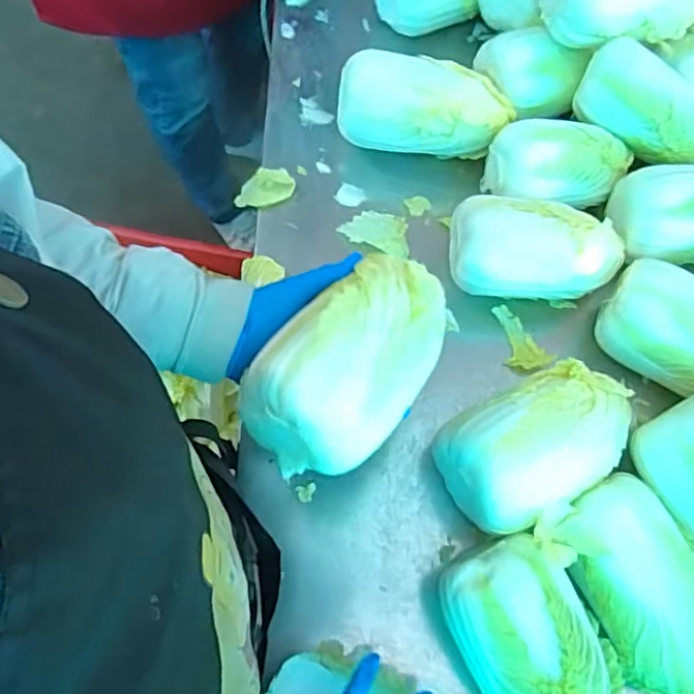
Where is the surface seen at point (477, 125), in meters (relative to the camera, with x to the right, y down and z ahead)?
(0.130, -0.220, 0.604)

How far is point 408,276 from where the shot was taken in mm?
421

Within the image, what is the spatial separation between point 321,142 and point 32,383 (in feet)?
1.79

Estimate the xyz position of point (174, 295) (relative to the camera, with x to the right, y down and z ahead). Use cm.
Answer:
(-11.0, -3.3, 40.4)

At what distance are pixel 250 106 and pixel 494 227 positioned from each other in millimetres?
935

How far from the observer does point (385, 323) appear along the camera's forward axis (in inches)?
14.97

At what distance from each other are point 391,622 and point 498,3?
64.9cm

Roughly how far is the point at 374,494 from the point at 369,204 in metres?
0.30

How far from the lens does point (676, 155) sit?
1.969ft

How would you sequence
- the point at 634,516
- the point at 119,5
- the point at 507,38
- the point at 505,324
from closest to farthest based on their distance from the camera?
the point at 634,516 → the point at 505,324 → the point at 507,38 → the point at 119,5

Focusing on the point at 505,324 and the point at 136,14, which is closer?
the point at 505,324

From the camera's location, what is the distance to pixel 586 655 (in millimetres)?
427

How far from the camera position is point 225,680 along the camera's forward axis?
268 mm

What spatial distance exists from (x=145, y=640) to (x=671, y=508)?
423mm

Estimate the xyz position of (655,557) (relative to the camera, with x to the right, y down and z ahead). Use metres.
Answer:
(0.237, 0.162, 0.459)

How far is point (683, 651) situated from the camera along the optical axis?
45.2 centimetres

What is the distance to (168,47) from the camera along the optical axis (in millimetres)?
968

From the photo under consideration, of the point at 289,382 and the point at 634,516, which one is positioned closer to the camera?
the point at 289,382

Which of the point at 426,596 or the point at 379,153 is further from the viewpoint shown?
the point at 379,153

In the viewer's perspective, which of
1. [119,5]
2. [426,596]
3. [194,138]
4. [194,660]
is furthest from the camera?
[194,138]

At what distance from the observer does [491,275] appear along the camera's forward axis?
0.56 m

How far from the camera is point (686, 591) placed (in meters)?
0.46

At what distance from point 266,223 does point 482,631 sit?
0.43 m
